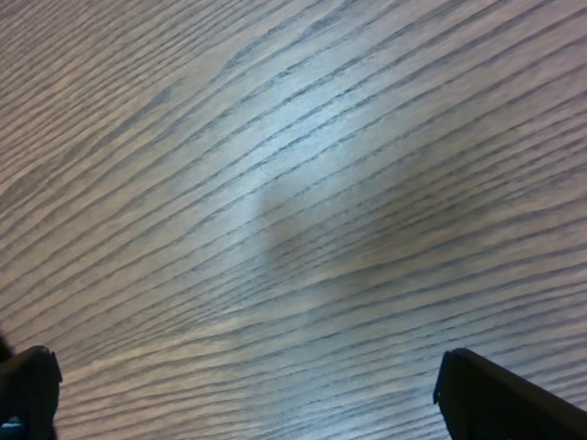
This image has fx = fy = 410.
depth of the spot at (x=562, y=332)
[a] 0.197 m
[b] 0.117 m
a
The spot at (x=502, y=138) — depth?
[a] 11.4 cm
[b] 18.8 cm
b
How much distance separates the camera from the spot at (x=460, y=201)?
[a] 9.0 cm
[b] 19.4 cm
b
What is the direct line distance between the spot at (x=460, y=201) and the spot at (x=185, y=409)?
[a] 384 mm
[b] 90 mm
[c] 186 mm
c
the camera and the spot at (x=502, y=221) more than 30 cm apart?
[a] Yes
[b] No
b
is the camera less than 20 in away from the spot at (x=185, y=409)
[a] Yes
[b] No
a
